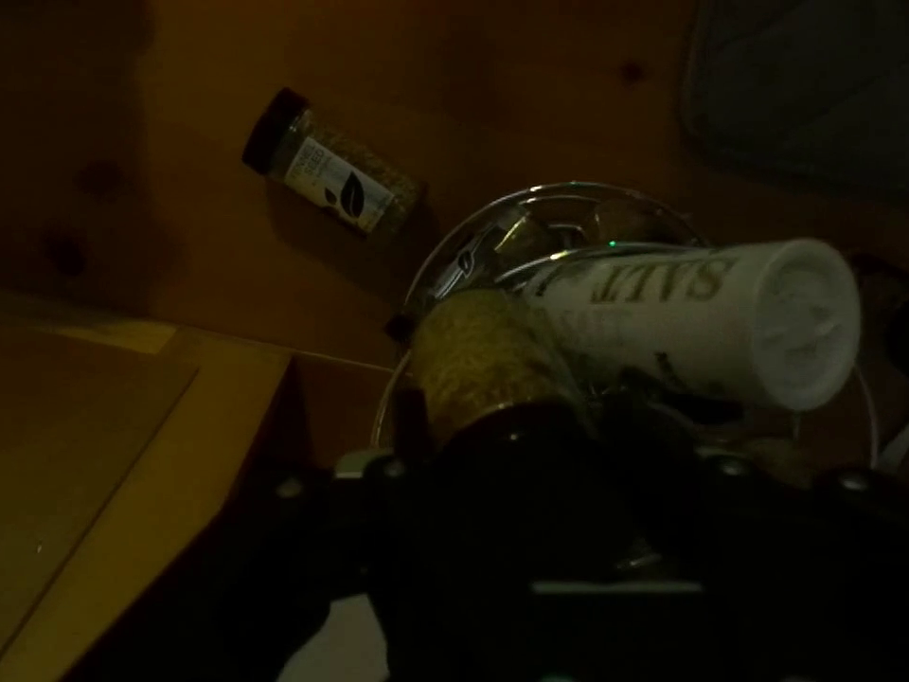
Question: how wide the jar is? In cm, please.
Answer: around 3.7cm

Question: So how long's the jar? In cm, please.
Answer: around 8.9cm

Question: What depth would a depth sensor at the camera report for the jar? In cm, please.
Answer: around 34.8cm

